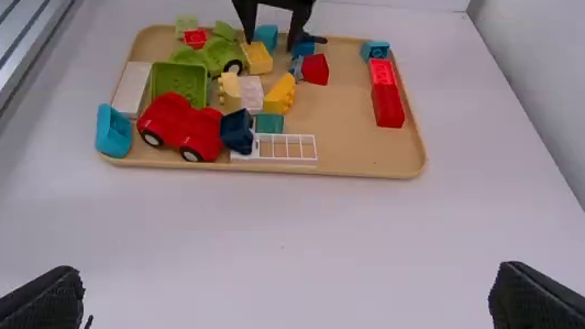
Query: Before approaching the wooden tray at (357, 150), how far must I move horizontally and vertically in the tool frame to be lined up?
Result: 3.2 inches to the right and 6.8 inches down
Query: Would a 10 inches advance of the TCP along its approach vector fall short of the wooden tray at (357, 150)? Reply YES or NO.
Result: YES
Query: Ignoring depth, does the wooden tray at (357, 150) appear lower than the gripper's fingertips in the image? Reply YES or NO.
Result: NO
